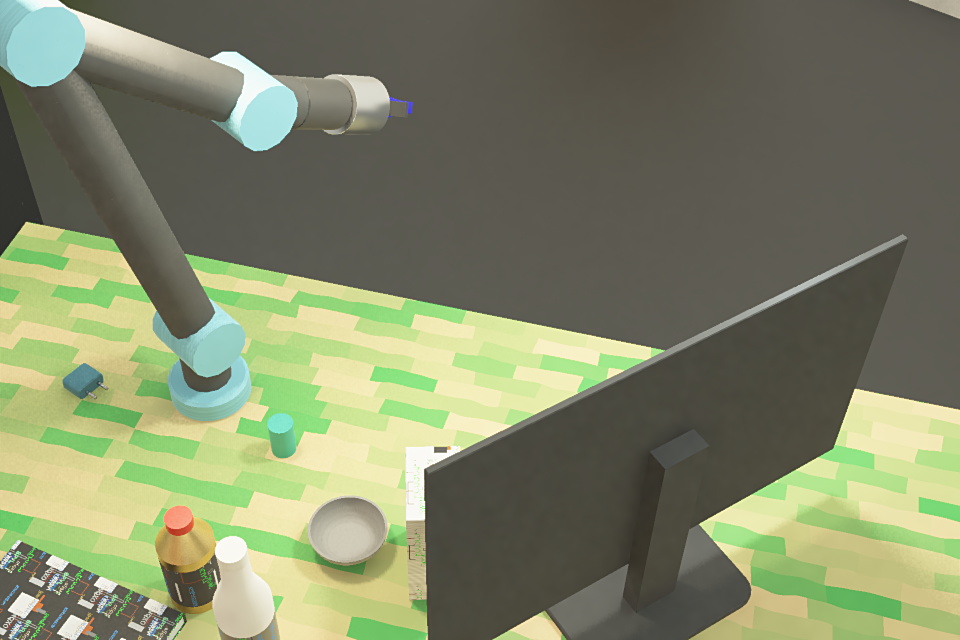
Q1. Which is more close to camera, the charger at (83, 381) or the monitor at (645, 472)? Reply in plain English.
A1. Going with the monitor.

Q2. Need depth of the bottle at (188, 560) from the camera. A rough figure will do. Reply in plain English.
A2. Estimated at 1.4 m.

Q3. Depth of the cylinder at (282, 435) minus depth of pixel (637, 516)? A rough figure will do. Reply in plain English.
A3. About 0.2 m further away.

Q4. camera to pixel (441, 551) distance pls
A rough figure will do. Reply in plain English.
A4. I'd say 1.2 m.

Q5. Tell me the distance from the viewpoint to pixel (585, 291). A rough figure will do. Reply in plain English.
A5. 2.7 m or so.

